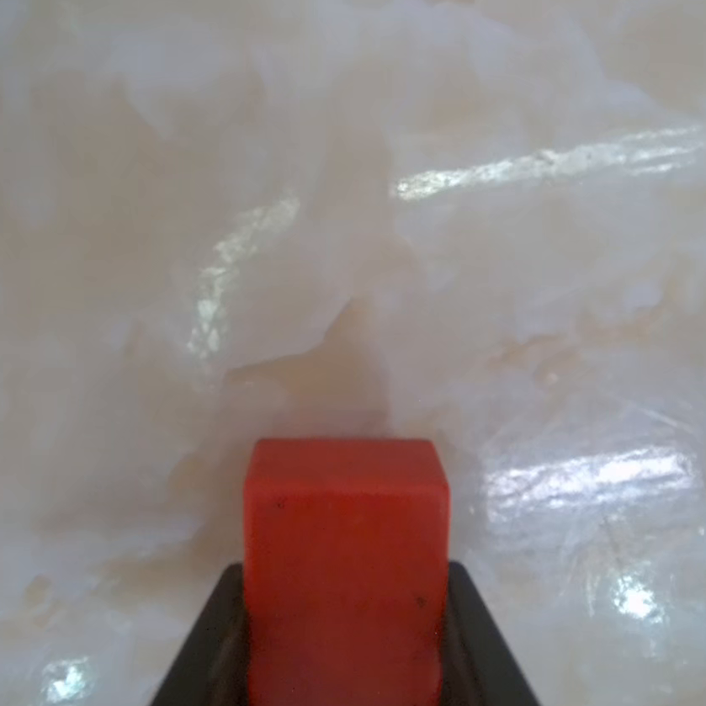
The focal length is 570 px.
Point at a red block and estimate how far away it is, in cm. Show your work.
Location: (345, 569)
Opposite edges: (247, 612), (443, 612)
Size in pixels = 443 - 247 = 196 px
Actual size: about 2.8 cm
Distance from the camera = focal length * actual size / size in pixels = 570 * 2.8 / 196 = 8.1 cm
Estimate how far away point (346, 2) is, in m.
0.09
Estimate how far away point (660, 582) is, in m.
0.11
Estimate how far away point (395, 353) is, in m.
0.10
